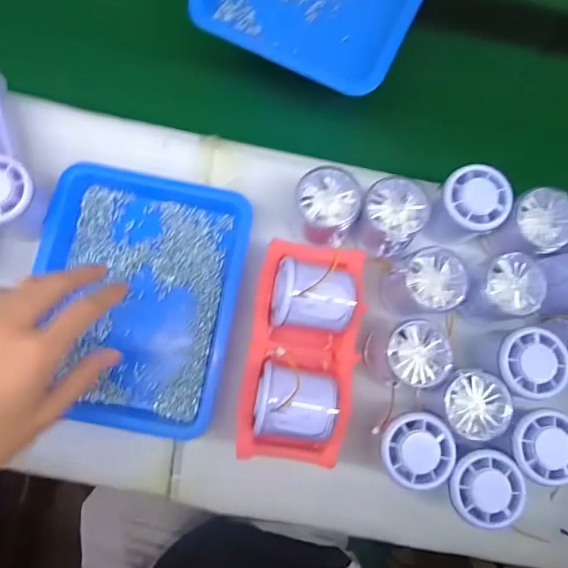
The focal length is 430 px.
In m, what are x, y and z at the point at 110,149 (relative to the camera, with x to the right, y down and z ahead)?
(-0.171, -0.132, 0.415)

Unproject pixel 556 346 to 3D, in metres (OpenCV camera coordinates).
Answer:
(0.219, 0.051, 0.355)

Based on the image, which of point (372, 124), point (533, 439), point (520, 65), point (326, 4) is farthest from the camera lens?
point (372, 124)

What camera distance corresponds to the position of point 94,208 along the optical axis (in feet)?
1.30

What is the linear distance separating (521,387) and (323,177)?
235 mm

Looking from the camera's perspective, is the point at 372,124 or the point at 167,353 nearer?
the point at 167,353

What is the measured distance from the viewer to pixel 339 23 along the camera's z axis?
376mm

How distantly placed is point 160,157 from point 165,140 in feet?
0.06

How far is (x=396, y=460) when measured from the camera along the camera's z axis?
0.34m

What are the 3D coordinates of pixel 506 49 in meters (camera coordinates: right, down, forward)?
(0.377, -0.400, 0.748)

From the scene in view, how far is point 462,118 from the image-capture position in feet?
2.71

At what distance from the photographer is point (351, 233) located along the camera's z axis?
407mm

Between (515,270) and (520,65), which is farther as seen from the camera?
(520,65)

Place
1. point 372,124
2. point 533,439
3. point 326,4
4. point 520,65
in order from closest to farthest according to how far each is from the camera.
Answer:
point 533,439
point 326,4
point 520,65
point 372,124

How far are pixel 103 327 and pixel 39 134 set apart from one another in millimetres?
188

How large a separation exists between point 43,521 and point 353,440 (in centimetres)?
81.1

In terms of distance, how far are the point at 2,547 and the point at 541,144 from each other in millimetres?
1200

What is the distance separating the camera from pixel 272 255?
36.6 centimetres

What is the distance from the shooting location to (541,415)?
0.34 metres

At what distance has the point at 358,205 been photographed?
1.201 ft

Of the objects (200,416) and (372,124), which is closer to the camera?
(200,416)

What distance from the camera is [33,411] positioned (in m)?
0.27

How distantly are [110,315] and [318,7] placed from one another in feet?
1.08
